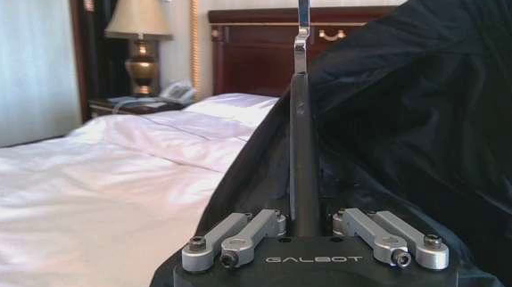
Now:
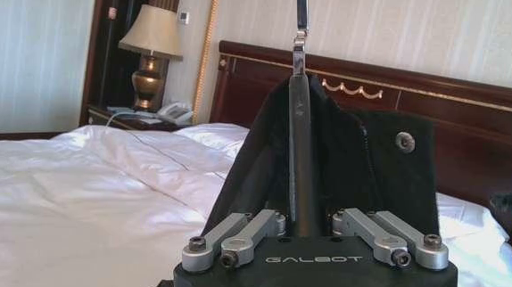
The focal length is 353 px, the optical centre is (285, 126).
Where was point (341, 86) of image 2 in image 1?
[339, 34]
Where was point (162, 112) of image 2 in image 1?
[164, 95]
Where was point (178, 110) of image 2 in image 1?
[180, 89]
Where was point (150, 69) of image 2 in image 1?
[142, 53]
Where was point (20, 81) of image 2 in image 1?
[13, 91]
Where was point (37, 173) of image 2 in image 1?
[65, 168]
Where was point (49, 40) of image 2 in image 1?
[32, 44]
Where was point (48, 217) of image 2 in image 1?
[92, 204]
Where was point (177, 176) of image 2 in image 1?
[201, 147]
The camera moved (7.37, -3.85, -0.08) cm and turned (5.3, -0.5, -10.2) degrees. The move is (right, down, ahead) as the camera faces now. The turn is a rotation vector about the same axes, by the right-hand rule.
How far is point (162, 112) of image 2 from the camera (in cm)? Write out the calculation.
Match in image 1: (164, 95)
Lens distortion: small
Corrected for the turn = (164, 95) rotated by (-5.3, 0.5, 10.2) degrees = (173, 107)
Shift in x = 173 - 162 = 11 px
Pixels from centre = 173 - 285 = -112 px
Depth = (focal length · move right - pixels from centre · move ahead) / shift = (353 · 7.37 - (-112) · (-0.08)) / 11 = (2601.61 - 8.96) / 11 = 2592.65 / 11 = 235.7 cm
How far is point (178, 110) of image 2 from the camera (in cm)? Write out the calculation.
Match in image 1: (180, 89)
Lens distortion: small
Corrected for the turn = (180, 89) rotated by (-5.3, 0.5, 10.2) degrees = (189, 104)
Shift in x = 189 - 178 = 11 px
Pixels from centre = 189 - 285 = -96 px
Depth = (focal length · move right - pixels from centre · move ahead) / shift = (353 · 7.37 - (-96) · (-0.08)) / 11 = (2601.61 - 7.68) / 11 = 2593.93 / 11 = 235.8 cm
